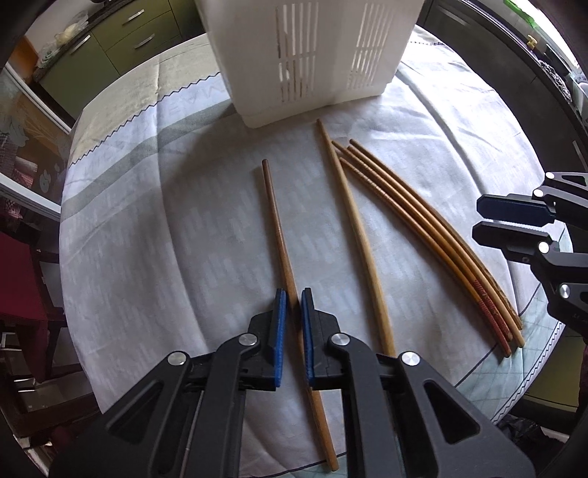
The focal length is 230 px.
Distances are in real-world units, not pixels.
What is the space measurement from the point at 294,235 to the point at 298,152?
0.059 m

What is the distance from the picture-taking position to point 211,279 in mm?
132

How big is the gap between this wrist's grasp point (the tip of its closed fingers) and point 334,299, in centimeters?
2.5

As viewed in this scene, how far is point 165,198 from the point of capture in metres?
0.145

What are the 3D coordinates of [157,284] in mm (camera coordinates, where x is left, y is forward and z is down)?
(91, 132, 29)

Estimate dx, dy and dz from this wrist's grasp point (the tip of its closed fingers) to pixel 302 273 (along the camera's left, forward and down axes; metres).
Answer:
(-0.006, 0.002, -0.016)

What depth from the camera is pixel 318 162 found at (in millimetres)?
148

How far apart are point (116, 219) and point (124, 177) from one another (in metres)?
0.039

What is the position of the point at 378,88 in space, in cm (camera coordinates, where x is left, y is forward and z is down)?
(-7.4, 15.2, -13.1)

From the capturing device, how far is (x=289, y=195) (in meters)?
0.143

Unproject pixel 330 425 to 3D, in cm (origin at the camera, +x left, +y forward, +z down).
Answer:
(-2.5, 11.0, 12.0)

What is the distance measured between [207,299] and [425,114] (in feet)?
0.766

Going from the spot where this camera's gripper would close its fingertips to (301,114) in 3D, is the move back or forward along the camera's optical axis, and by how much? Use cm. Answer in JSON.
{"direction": "forward", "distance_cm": 2.7}

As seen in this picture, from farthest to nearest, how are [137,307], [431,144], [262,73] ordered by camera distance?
1. [431,144]
2. [137,307]
3. [262,73]

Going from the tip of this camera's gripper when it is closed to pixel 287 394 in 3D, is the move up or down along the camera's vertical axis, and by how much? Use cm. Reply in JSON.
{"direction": "down", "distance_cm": 5.9}

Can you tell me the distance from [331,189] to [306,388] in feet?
0.419

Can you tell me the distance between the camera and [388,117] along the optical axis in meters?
0.157

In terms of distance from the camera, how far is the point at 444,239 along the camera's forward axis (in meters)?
0.129

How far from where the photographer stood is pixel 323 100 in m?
0.151

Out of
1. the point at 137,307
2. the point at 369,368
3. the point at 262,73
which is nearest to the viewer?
the point at 369,368

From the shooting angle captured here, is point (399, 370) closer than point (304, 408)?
Yes

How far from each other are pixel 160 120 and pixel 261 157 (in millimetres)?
118

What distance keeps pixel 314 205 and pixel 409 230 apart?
0.066 m

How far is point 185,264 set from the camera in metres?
0.134

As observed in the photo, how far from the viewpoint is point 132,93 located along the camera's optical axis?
7.11 inches

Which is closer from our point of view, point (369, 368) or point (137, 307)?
point (369, 368)

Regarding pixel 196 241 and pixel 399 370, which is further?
pixel 196 241
